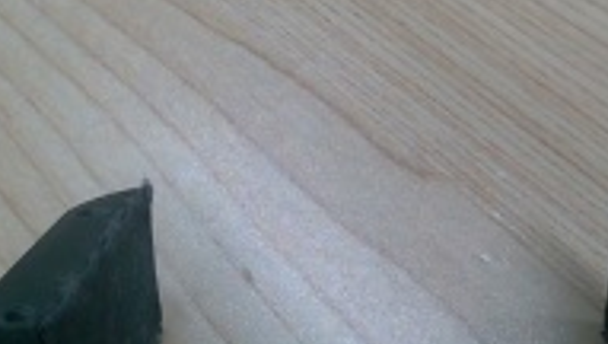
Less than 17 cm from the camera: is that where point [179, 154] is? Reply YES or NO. YES
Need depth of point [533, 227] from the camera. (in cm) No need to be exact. 11 cm
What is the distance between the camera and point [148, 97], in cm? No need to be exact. 13 cm
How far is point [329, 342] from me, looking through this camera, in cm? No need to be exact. 10 cm
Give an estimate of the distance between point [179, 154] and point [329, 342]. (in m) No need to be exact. 0.04 m
